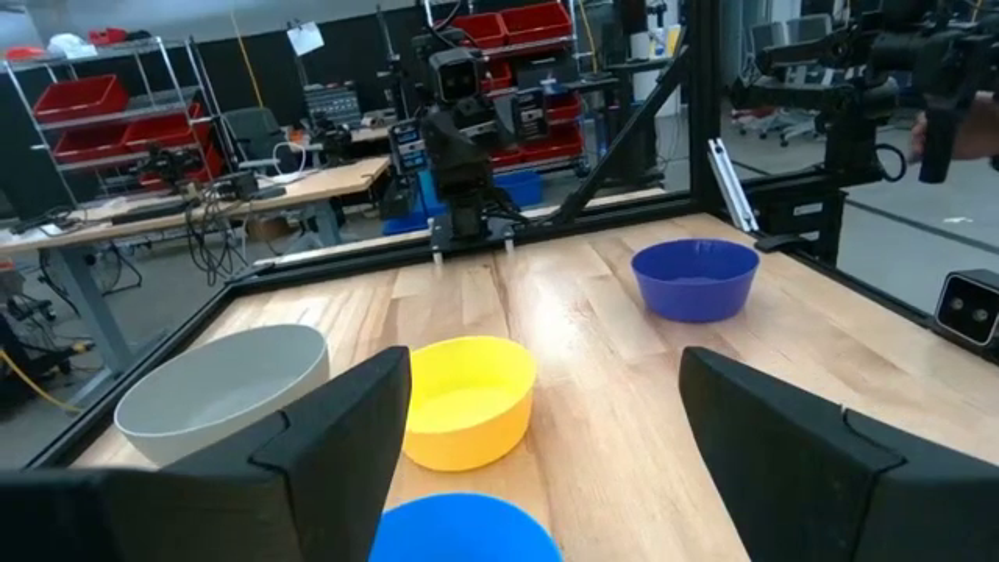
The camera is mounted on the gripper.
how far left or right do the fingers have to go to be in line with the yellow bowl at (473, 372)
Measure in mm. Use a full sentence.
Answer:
Lining my fingers up with the yellow bowl at (473, 372) takes a sideways move of 36 mm to the left.
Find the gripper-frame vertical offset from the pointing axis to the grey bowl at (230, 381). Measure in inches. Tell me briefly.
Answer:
The gripper should go 7.3 in down.
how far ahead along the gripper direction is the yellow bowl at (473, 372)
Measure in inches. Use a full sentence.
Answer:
Along the tool axis, the yellow bowl at (473, 372) sits beyond the tool tip by 10.6 in.
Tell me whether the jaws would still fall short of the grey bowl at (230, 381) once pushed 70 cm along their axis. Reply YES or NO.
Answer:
NO.
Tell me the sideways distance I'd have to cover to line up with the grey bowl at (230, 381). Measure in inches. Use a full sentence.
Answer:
The sideways correction needed to align the end effector with the grey bowl at (230, 381) is 10.3 in to the left.
